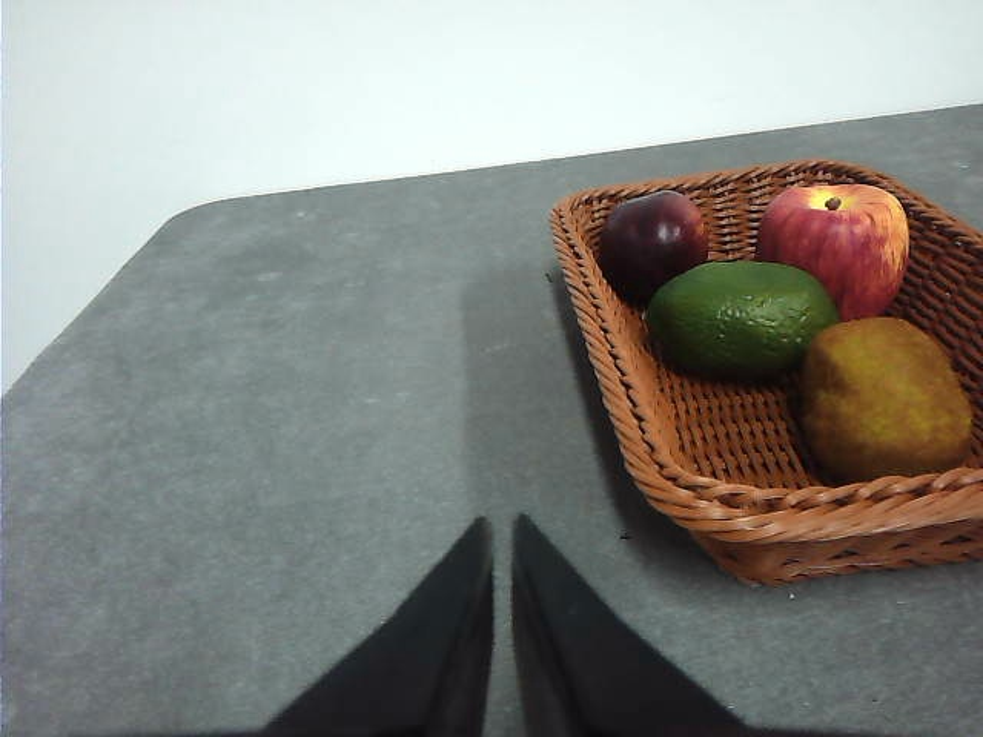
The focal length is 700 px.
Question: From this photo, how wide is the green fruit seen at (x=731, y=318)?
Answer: about 5.5 cm

